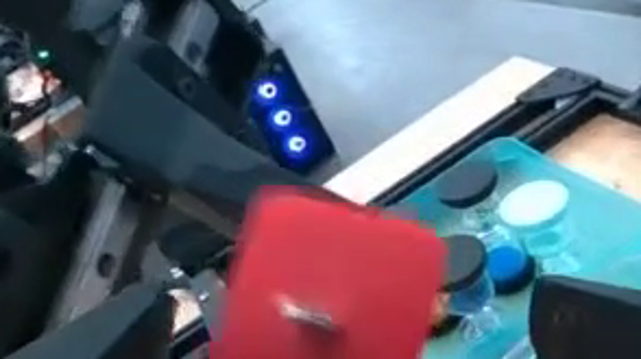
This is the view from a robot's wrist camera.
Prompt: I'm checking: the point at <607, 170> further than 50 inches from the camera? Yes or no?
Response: no

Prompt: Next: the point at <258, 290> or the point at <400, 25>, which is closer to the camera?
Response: the point at <258, 290>

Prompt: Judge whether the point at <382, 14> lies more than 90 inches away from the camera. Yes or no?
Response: yes

